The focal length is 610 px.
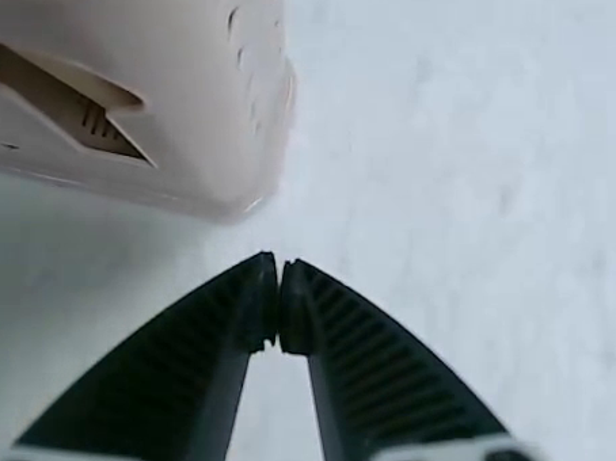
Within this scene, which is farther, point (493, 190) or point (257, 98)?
point (493, 190)

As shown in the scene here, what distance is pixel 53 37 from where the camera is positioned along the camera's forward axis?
0.324 ft

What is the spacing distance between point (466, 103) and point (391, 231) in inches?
2.35

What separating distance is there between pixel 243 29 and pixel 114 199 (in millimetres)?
118

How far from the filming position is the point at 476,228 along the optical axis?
0.754 feet

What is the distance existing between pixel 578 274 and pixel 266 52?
139 mm

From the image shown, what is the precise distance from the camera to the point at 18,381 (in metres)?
0.226

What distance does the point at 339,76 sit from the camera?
0.243 metres

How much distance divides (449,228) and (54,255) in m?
0.150

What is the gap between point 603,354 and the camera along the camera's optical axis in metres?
0.220

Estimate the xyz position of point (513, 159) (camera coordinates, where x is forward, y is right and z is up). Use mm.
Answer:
(234, 79, 27)

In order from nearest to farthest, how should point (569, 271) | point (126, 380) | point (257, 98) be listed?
point (126, 380) < point (257, 98) < point (569, 271)

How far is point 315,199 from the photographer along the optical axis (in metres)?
0.234

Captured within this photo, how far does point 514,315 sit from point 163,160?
0.136 meters

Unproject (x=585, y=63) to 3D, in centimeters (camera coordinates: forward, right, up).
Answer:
(24.0, 11.0, 6.7)

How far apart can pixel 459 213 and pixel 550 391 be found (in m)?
0.070

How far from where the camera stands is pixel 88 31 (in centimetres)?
9.8

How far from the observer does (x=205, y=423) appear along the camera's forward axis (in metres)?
0.090

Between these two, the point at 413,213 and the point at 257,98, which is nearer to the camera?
the point at 257,98

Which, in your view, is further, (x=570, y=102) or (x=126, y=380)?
(x=570, y=102)

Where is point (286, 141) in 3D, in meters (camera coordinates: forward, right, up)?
(0.239, -0.008, 0.035)

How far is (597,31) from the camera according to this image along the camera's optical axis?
24.2 cm

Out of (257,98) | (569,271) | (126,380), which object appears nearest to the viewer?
(126,380)
